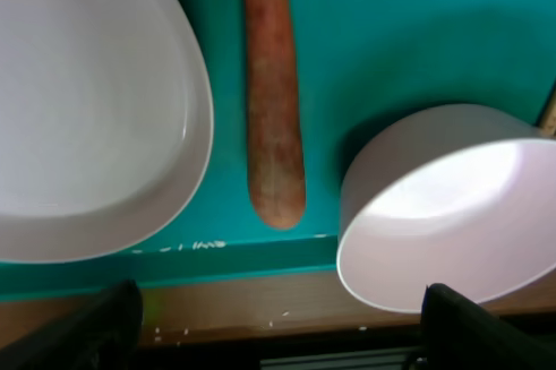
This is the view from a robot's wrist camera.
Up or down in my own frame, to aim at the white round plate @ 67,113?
up
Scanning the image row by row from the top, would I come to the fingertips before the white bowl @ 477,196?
no
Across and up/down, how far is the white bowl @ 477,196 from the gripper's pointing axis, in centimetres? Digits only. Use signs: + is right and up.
11.3, -3.7
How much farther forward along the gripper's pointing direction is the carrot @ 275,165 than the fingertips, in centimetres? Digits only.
6.9
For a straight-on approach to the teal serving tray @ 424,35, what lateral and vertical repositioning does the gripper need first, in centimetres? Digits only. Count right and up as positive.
5.9, 5.4
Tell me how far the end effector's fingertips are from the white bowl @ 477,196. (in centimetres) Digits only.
16.5
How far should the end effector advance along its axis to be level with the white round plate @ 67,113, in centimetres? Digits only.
7.9
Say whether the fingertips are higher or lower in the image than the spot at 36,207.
lower
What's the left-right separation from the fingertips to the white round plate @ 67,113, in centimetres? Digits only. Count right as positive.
-9.1
